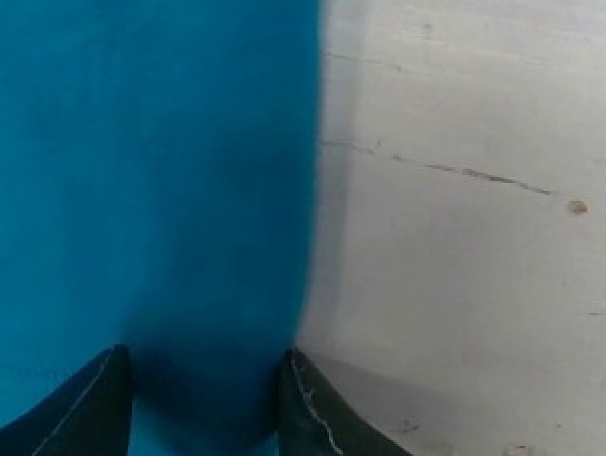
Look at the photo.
- depth reading for pixel (438, 276): 5.1 inches
- viewer distance to pixel (137, 270): 5.5 inches
- est. distance pixel (602, 442) to pixel (432, 250): 1.7 inches
